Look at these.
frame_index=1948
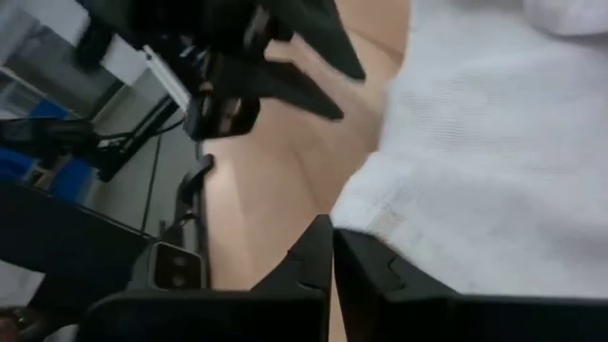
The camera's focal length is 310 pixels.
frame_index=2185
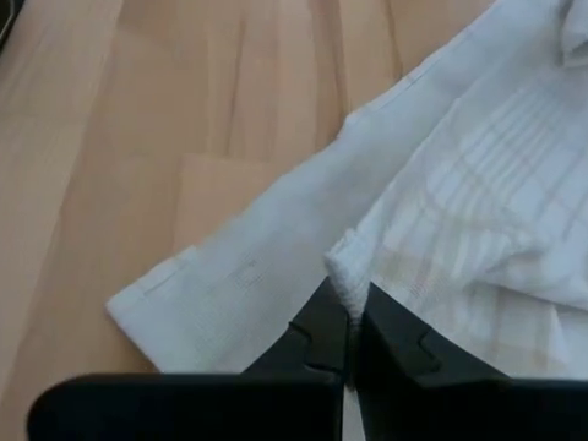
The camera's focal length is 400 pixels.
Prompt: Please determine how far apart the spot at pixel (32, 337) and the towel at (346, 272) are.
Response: As the crow flies, the spot at pixel (32, 337) to the towel at (346, 272) is 0.126 m.

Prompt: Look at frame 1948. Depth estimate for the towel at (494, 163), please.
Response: The towel at (494, 163) sits 0.145 m from the camera.

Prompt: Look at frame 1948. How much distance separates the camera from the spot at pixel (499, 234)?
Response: The spot at pixel (499, 234) lies at roughly 0.130 m from the camera.

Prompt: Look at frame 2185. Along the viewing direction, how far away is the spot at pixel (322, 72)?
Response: The spot at pixel (322, 72) has a depth from the camera of 0.259 m.

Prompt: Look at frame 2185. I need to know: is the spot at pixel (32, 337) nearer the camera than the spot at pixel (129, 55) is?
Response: yes

